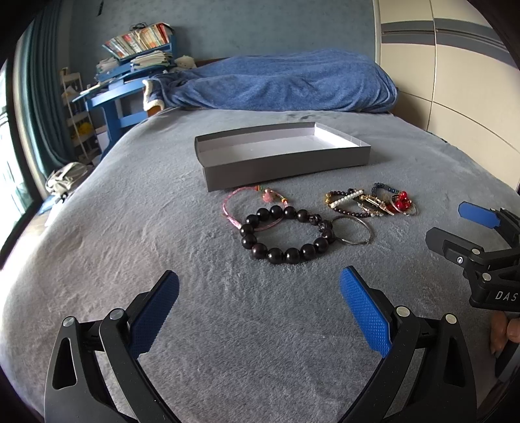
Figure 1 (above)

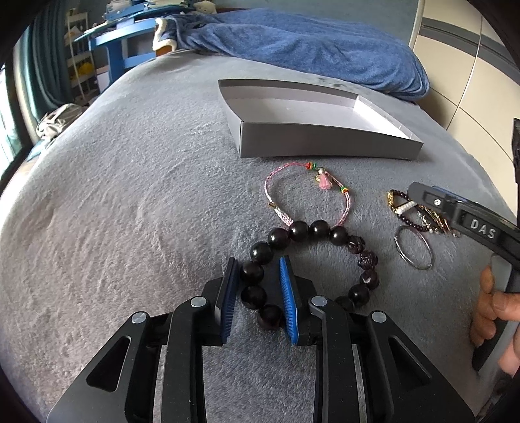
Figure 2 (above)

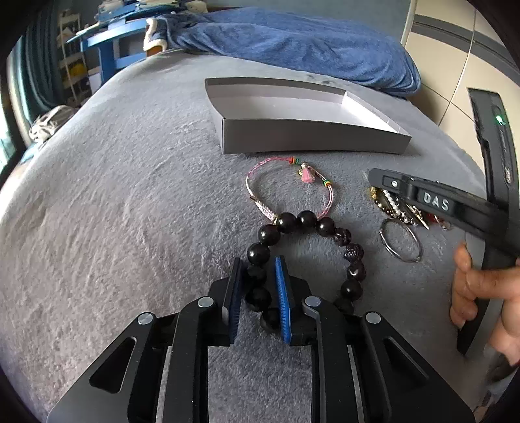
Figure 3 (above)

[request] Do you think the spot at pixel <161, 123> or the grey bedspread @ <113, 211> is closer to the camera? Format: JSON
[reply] {"value": "grey bedspread @ <113, 211>"}
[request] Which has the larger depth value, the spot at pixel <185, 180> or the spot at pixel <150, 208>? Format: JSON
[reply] {"value": "spot at pixel <185, 180>"}
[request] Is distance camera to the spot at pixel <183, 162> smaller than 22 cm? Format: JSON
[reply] {"value": true}
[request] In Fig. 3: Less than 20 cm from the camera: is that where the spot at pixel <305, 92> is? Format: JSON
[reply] {"value": false}
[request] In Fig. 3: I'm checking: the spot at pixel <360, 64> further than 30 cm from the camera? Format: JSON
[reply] {"value": true}
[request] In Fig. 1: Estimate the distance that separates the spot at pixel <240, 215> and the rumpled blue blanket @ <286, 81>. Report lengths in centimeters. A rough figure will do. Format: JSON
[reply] {"value_cm": 92}
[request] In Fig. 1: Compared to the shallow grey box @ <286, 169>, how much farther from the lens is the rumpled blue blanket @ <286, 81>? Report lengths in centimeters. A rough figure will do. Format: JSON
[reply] {"value_cm": 56}
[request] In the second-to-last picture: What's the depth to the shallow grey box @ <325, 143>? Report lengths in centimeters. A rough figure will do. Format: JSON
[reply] {"value_cm": 19}
